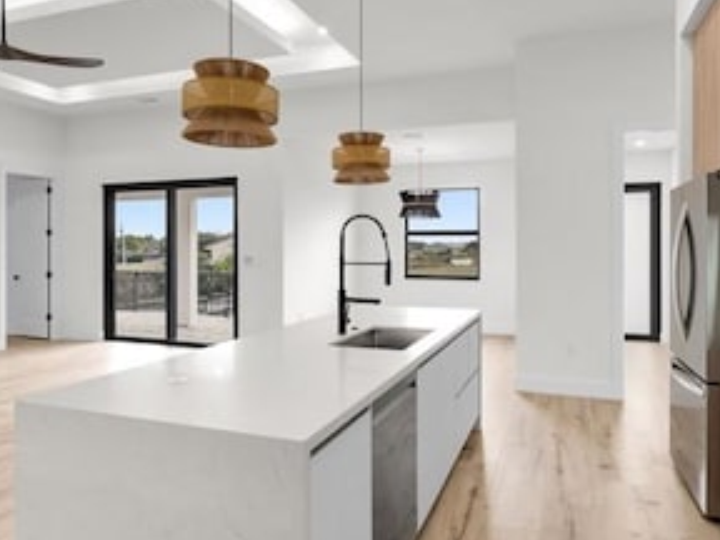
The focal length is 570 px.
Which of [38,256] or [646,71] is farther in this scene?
[38,256]

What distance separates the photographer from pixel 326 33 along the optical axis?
16.7 feet

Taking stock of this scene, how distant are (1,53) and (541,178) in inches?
164

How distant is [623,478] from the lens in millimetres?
3237

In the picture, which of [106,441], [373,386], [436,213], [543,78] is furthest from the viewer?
[436,213]

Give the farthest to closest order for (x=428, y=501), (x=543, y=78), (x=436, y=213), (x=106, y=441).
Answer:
(x=436, y=213) > (x=543, y=78) > (x=428, y=501) > (x=106, y=441)

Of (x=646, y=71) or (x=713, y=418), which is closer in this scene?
(x=713, y=418)

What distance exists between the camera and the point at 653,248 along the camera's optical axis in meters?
7.57

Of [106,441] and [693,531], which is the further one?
[693,531]

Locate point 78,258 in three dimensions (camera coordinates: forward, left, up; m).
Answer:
(7.80, 3.89, 0.20)

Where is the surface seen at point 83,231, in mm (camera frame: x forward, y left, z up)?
(7765, 3812, 573)

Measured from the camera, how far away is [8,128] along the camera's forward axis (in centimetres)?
693

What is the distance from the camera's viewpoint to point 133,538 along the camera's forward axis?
57.9 inches

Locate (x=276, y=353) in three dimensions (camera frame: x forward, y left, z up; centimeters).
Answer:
(237, 35, -33)

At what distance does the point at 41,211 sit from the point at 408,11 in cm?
612

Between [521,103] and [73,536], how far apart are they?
4.60 m

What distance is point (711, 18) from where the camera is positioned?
2.94 meters

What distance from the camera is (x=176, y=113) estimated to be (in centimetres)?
707

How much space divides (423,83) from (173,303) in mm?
4224

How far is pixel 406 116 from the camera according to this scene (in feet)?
19.8

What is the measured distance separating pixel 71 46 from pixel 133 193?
2953mm

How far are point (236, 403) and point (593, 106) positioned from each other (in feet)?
14.1

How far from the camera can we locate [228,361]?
2.20 m
